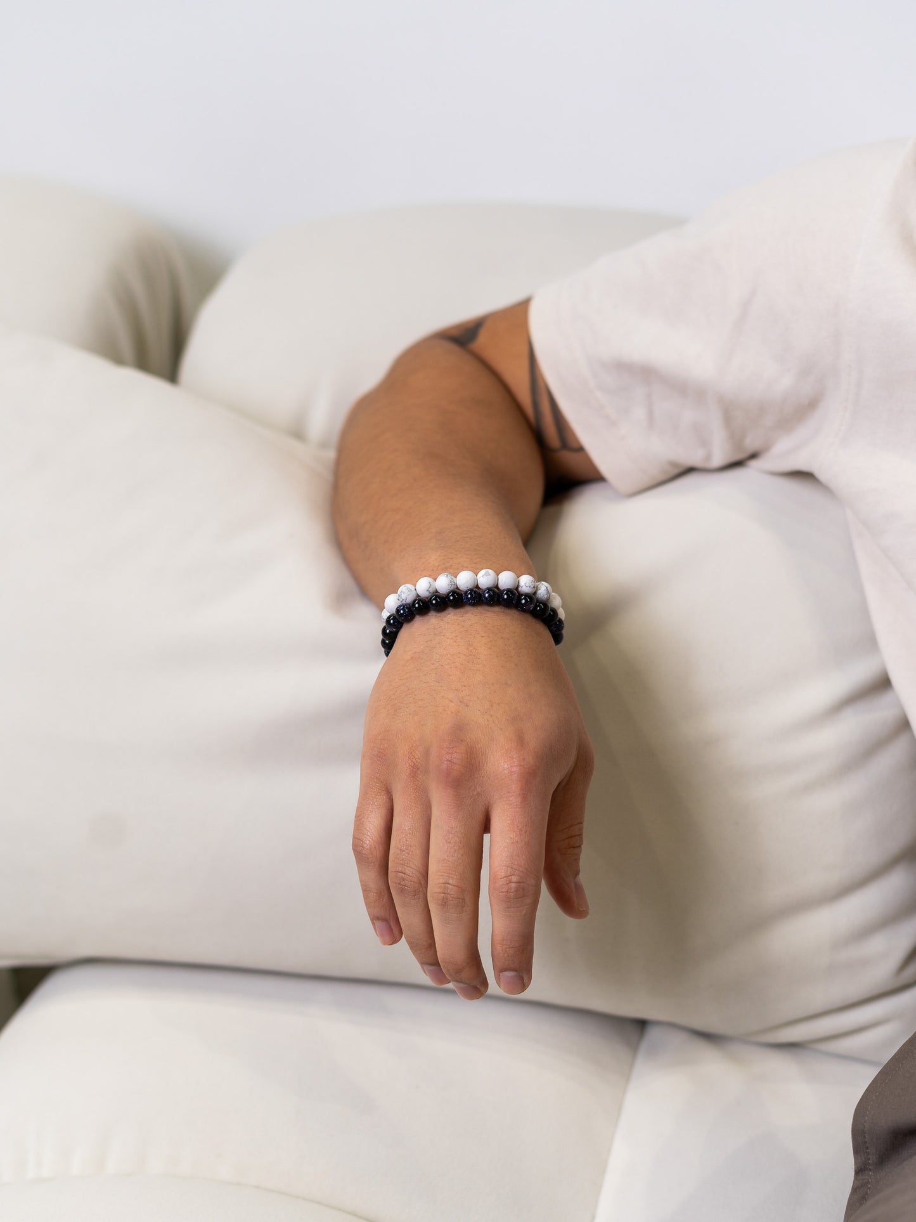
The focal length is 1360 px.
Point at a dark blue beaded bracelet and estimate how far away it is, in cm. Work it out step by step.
Position in the image: (469, 599)
Endpoints: (386, 616), (554, 609)
Span in pixels = √((554 − 386)² + (616 − 609)²) = 168 px
Physical span ≈ 6.8 cm
Distance = focal length × physical span / span in pixels = 1360 × 6.8 / 168 = 55.0 cm
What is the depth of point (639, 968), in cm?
61.3
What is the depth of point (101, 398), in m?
0.68
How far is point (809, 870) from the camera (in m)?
0.59
